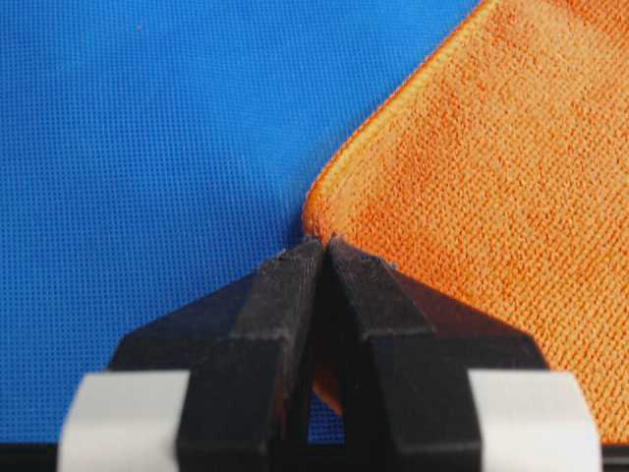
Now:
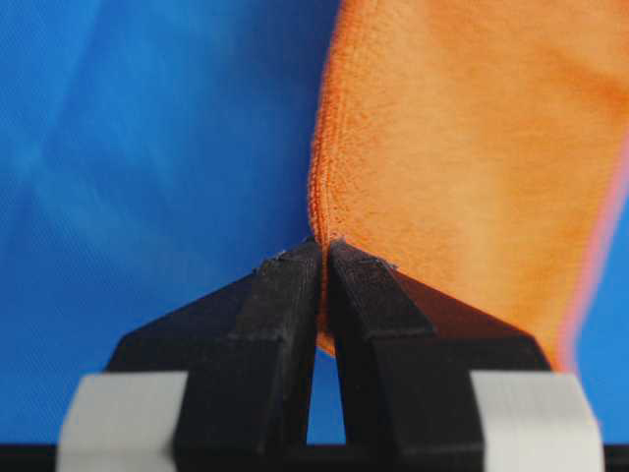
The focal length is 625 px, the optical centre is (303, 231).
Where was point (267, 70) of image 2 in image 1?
out of view
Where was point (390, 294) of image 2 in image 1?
on the gripper
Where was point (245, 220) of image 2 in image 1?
out of view
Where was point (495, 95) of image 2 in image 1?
out of view
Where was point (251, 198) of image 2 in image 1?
out of view
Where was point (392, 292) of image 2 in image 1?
on the gripper
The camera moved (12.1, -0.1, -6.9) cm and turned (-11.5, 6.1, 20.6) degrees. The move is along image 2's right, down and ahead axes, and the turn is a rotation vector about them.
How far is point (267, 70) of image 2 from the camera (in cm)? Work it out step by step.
In image 1: out of view, so can't triangulate
Estimated depth ≈ 23.2 cm
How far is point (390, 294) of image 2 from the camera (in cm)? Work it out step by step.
In image 1: it moves with the camera, so can't triangulate
Estimated depth ≈ 10.3 cm
